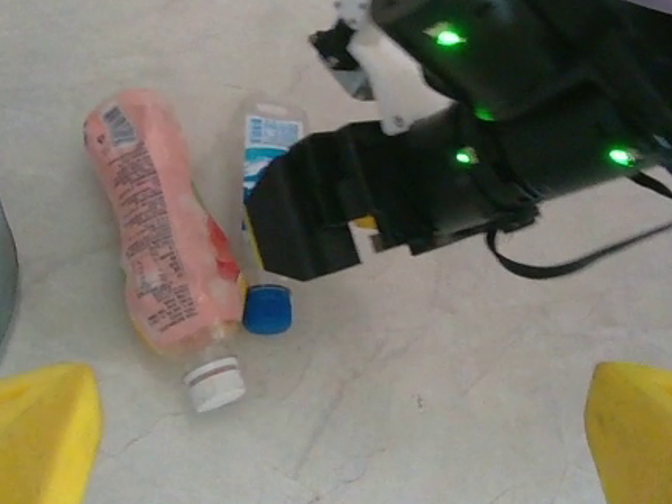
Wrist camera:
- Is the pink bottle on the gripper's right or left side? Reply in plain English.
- In this image, the pink bottle sits on the gripper's left.
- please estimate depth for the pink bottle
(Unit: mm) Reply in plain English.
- From where the picture was taken, the pink bottle is about 356 mm away.
